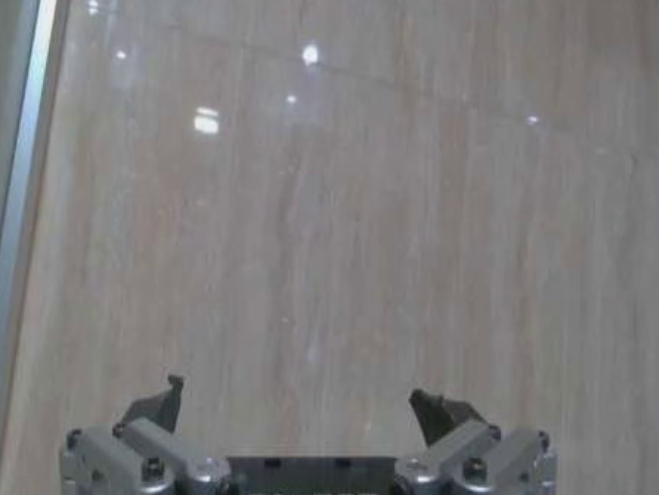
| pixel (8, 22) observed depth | 61 cm |
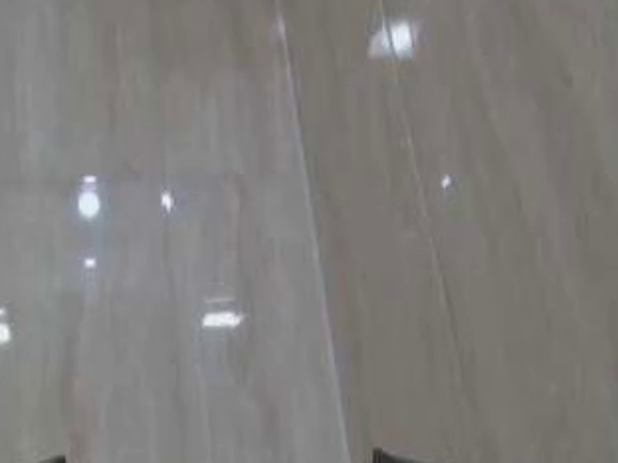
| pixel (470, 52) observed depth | 53 cm |
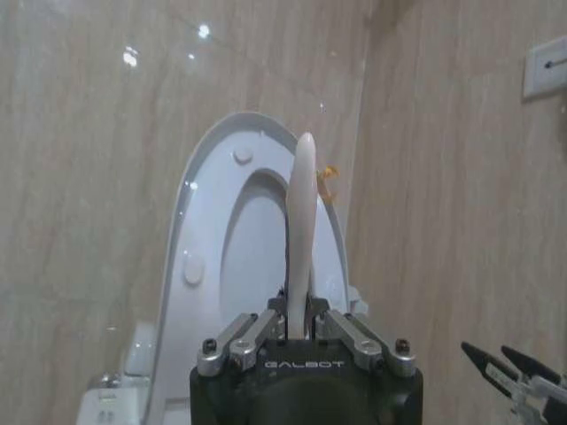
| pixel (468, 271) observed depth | 72 cm |
